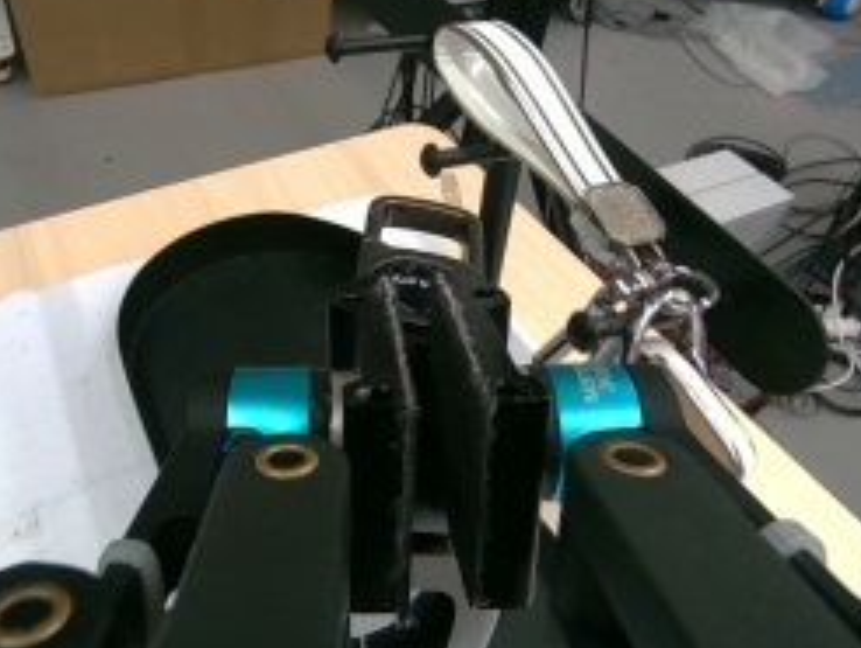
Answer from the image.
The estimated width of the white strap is 19 millimeters.
